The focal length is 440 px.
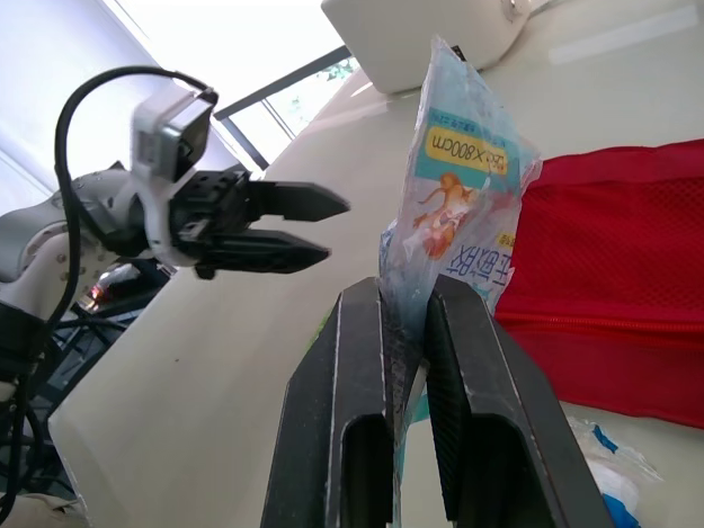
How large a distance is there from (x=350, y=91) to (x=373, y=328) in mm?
770

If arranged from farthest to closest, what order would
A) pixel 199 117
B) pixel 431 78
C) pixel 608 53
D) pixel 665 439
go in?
pixel 608 53
pixel 199 117
pixel 665 439
pixel 431 78

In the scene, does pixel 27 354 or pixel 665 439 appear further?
pixel 27 354

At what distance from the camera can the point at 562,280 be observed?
0.825 ft

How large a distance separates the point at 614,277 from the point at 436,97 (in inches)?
7.76

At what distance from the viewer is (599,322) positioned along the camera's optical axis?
222mm

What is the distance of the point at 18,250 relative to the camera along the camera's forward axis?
0.27 metres

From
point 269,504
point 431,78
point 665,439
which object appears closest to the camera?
point 269,504

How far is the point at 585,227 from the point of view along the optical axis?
0.875 ft

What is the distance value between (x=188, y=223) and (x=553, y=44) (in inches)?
16.67

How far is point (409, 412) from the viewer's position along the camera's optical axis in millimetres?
82

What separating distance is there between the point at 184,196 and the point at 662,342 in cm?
26.7

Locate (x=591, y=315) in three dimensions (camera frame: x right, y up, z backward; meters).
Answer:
(0.124, -0.027, -0.227)

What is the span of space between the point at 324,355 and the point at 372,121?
0.60 meters

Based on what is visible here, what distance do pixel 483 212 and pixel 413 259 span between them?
0.03 m

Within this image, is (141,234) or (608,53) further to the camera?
(608,53)

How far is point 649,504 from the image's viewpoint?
172 mm

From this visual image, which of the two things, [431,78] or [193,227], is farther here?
[193,227]

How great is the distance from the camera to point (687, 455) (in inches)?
6.89

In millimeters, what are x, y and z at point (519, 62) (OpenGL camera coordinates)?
(184, 222, -478)

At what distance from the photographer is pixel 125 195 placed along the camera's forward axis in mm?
274

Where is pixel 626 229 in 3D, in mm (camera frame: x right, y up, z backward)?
(157, 20, -249)

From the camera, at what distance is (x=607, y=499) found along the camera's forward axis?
0.537 ft
